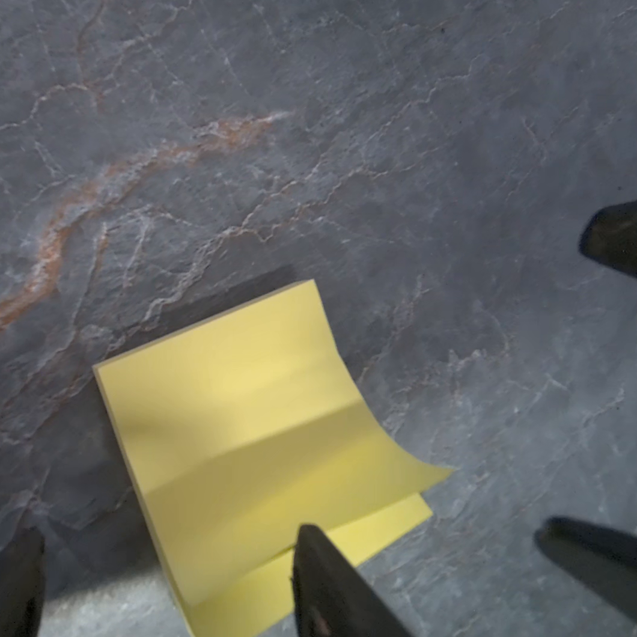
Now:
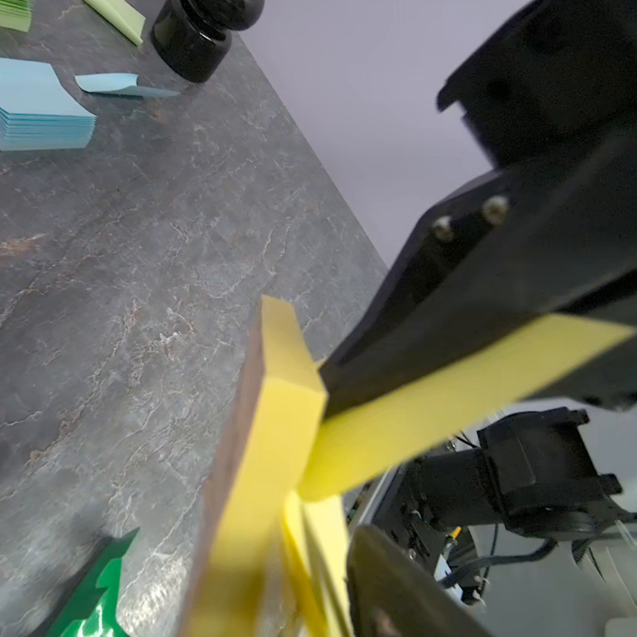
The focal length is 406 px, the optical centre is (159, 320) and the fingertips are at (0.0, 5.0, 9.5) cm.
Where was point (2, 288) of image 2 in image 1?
[194, 219]
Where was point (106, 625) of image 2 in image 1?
out of view
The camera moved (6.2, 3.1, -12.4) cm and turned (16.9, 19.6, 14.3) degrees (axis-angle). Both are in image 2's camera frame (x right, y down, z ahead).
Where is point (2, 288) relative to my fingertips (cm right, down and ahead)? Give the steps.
Match in image 1: (194, 219)
Lens distortion: small
With the camera's turn undone = (194, 219) rotated by (-16.9, -19.6, -14.3) degrees = (43, 351)
Parallax in y = 351 - 288 = 63 px
Pixels from centre = 351 - 320 = 31 px
Depth = (focal length * move down - pixels from centre * move ahead) / parallax = (406 * 3.1 - 31 * (-12.4)) / 63 = (1258.6 - (-384.4)) / 63 = 1643 / 63 = 26.1 cm
Right of the camera = (x - centre x) * depth / focal length = (2 - 159) * 26.1 / 406 = -10.1 cm
Down from the camera = (y - centre y) * depth / focal length = (288 - 320) * 26.1 / 406 = -2.1 cm
Offset = (right, down, depth) - fingertips = (-10.1, -2.1, 26.1) - (0.0, 5.0, 9.5) = (-10.1, -7.1, 16.6) cm
Would the fingertips close on that exact spot? no
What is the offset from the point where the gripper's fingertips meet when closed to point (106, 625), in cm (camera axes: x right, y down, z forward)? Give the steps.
Match in image 1: out of view, so can't triangulate
Depth ~ 19.5 cm
Right of the camera ~ -2.6 cm
Down from the camera ~ 13.8 cm
Offset = (right, down, depth) - fingertips = (-2.6, 13.8, 19.5) - (0.0, 5.0, 9.5) = (-2.6, 8.8, 10.0) cm
Would the fingertips close on that exact spot? no
